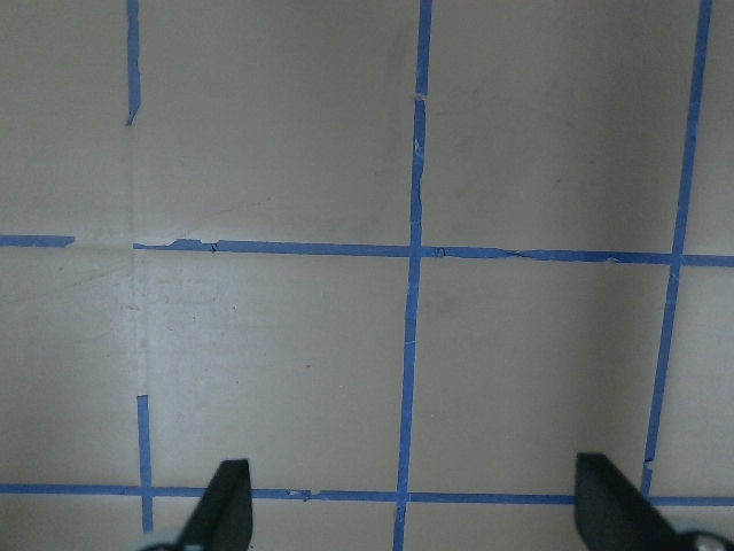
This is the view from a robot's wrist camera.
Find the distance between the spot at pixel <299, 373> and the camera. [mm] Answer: 494 millimetres, roughly.
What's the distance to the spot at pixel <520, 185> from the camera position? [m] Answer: Looks like 0.468 metres.
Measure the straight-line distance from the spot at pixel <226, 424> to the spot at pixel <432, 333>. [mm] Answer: Straight line: 211 millimetres.
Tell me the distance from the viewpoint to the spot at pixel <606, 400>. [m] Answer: 0.503 metres, roughly.
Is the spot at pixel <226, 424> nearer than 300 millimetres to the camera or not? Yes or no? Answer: no
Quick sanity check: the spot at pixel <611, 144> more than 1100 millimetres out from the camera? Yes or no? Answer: no
